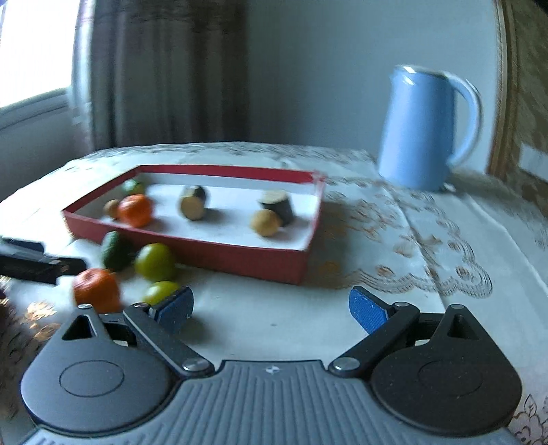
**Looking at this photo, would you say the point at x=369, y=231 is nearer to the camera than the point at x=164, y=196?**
yes

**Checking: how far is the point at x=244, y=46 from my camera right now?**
around 1135 mm

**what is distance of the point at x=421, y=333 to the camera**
around 80 mm

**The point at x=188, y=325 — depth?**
around 170 mm

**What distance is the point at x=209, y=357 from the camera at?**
around 146 mm

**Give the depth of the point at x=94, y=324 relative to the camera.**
around 68 mm

